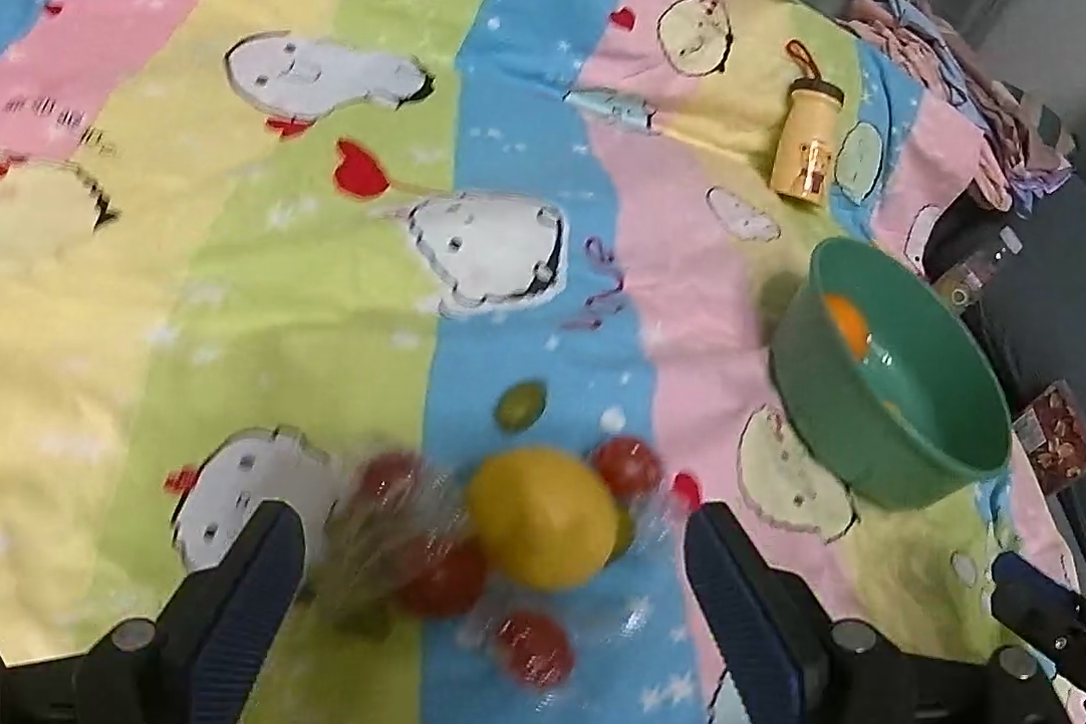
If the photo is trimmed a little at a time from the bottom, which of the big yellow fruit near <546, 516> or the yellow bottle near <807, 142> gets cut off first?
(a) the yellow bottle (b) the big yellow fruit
b
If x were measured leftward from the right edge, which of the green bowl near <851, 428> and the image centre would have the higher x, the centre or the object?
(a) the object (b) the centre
b
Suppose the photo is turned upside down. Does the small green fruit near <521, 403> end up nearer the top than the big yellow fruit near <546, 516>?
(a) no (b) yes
a
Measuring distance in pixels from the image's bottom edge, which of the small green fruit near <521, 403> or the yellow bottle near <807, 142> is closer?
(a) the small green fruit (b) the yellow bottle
a
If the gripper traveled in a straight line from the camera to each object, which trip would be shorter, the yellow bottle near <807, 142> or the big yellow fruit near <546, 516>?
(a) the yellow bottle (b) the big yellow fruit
b
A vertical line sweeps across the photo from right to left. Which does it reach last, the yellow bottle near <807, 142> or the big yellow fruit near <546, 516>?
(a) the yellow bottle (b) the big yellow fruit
b
